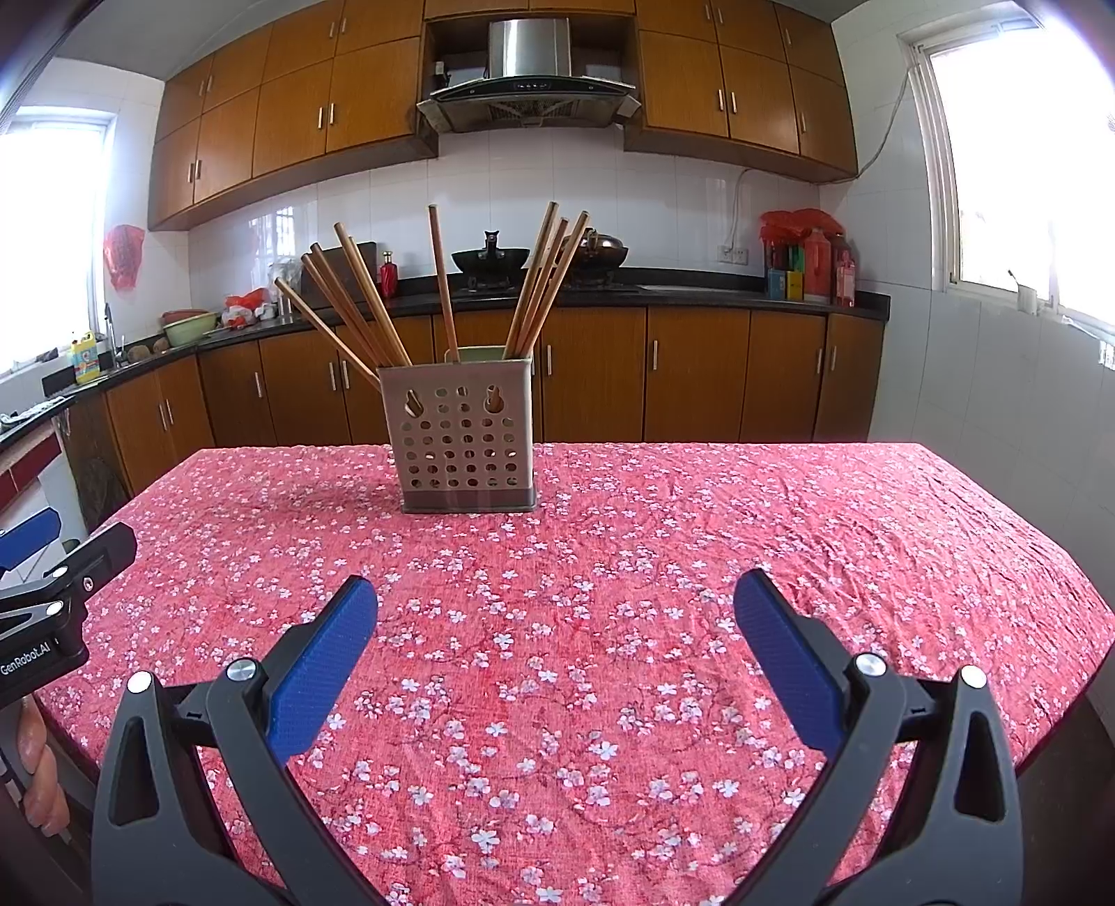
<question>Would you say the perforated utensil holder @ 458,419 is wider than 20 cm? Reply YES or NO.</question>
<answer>NO</answer>
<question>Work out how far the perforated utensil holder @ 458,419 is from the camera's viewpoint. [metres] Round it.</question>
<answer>Close to 0.36 m.</answer>
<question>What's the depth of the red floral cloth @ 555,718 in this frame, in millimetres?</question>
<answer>That's 200 mm.</answer>
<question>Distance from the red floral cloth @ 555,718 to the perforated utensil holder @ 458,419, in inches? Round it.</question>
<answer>approx 10 in</answer>
